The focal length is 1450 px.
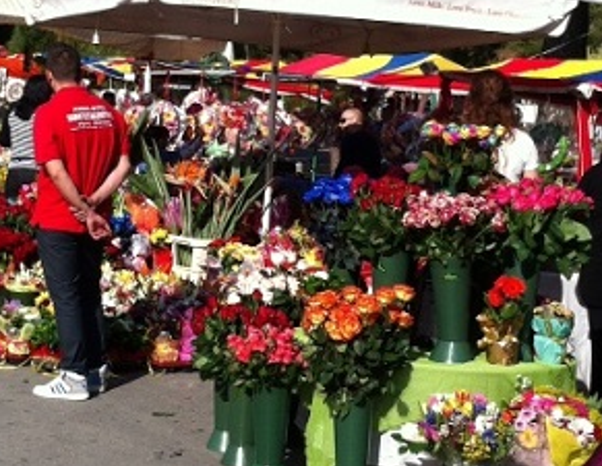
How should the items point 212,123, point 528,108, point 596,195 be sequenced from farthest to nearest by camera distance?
1. point 528,108
2. point 212,123
3. point 596,195

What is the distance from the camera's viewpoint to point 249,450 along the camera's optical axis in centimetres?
623

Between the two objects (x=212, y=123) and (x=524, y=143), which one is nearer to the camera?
(x=524, y=143)

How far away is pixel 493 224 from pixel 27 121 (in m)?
5.69

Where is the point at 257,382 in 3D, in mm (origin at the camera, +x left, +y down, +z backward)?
(175, 597, -5868)

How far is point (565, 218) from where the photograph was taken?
19.3 ft

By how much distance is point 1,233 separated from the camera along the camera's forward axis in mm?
8989

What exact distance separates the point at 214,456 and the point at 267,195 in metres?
2.41

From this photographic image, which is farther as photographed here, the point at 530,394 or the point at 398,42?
the point at 398,42

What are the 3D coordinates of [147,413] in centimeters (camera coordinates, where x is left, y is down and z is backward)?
(77, 90, -732)

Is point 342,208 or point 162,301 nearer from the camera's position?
point 342,208

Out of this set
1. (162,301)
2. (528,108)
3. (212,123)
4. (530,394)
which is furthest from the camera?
(528,108)

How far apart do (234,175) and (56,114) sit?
6.27 feet

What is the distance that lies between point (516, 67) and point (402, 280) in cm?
906

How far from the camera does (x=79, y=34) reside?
11139mm

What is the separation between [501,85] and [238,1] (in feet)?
4.40

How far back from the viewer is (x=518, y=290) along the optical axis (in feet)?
18.6

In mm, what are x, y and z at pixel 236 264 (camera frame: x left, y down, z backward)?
(293, 141, -6649)

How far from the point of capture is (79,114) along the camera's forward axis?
7.38 m

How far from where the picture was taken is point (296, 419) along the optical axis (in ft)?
21.1

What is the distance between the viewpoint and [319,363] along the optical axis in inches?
221

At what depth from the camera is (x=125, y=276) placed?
28.4 feet

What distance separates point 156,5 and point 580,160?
21.8 feet
